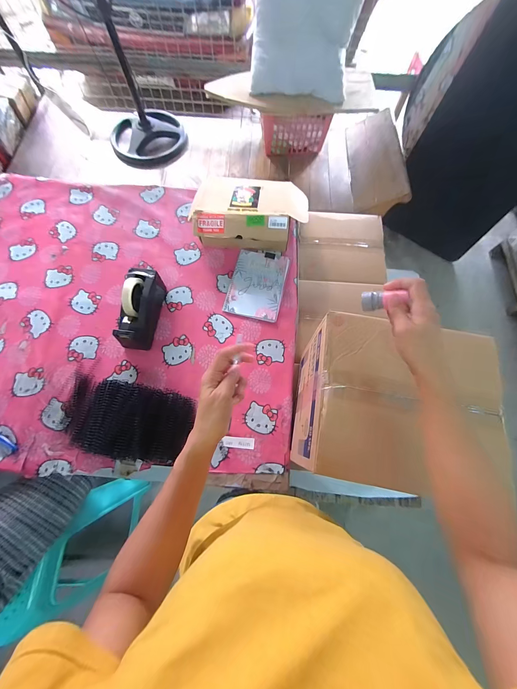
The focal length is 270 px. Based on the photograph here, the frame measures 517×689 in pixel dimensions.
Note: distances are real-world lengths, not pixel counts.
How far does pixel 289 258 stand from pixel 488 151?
5.284ft

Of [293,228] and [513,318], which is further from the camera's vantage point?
[513,318]

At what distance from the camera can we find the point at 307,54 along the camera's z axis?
1296mm

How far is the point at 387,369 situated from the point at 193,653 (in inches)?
16.36

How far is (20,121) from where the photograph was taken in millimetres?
1510

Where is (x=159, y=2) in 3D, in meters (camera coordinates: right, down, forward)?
(-0.504, -1.737, 1.357)

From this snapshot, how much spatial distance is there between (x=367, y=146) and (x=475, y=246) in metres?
1.038

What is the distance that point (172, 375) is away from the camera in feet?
2.416

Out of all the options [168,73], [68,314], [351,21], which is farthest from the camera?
[168,73]

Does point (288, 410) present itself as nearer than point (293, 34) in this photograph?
Yes

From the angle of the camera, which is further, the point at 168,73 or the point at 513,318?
the point at 513,318

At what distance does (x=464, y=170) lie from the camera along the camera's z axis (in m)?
1.641

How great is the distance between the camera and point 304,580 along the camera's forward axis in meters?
0.201

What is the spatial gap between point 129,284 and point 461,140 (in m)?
2.020

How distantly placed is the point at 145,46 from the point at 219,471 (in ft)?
7.194

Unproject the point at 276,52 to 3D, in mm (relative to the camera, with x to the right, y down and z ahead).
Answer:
(90, -1431, 1311)

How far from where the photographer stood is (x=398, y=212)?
1991 millimetres

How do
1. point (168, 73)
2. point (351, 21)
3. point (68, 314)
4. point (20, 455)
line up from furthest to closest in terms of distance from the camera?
point (168, 73) > point (351, 21) > point (68, 314) > point (20, 455)

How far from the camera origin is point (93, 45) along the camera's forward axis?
145.2cm

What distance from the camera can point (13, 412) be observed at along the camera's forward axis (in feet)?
2.328

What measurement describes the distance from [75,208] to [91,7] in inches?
49.04

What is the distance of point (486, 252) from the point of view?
81.57 inches

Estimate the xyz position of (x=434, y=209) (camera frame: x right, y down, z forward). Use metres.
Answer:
(1.216, -0.933, 1.845)
